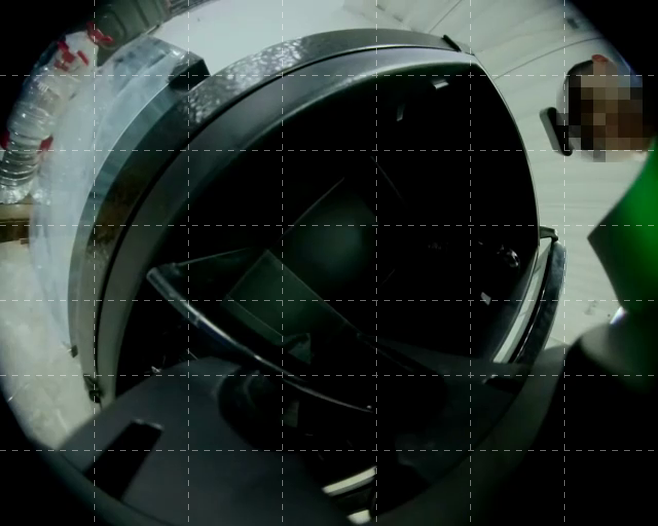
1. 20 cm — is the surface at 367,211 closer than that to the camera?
No.
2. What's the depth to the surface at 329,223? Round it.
35 cm.
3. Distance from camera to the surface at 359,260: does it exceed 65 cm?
No.
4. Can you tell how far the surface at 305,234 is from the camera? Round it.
34 cm.
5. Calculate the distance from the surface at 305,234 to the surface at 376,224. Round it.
18 cm.
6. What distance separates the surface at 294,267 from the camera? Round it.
35 cm.
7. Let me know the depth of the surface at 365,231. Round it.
38 cm.
